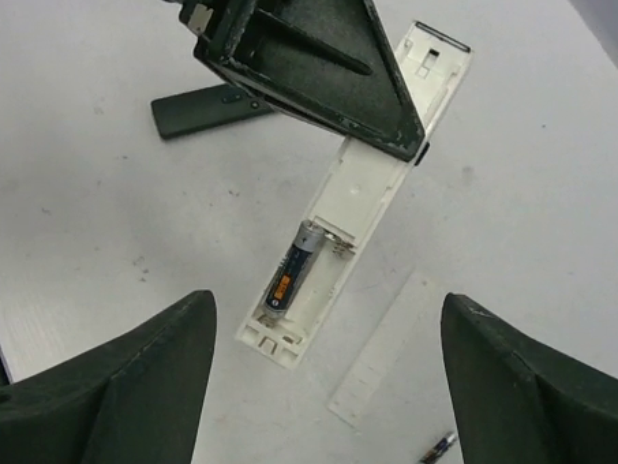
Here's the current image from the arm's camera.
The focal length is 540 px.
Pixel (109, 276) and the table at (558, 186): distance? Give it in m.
0.444
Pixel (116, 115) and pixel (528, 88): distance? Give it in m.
0.433
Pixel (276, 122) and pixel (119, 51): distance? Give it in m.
0.164
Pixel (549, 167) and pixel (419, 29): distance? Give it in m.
0.402
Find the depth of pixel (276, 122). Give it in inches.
20.6
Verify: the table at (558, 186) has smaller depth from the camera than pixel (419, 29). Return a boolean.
False
